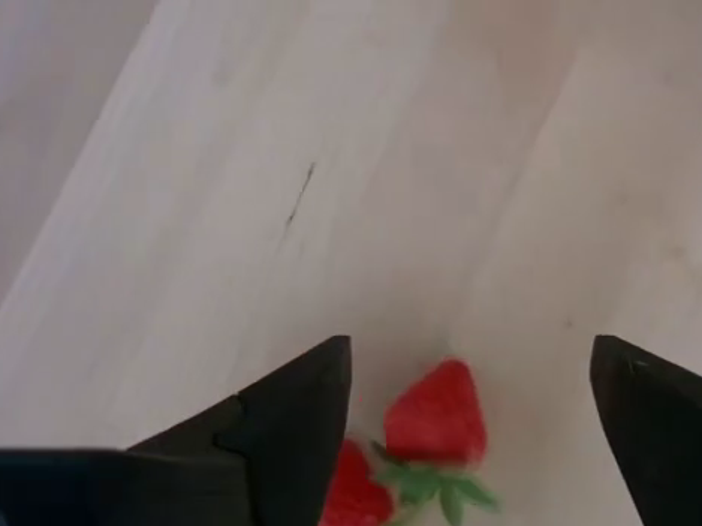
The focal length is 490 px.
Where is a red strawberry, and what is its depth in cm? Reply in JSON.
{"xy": [434, 429], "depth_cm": 13.6}
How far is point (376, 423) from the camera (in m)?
0.16
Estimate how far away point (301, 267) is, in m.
0.16
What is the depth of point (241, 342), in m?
0.16
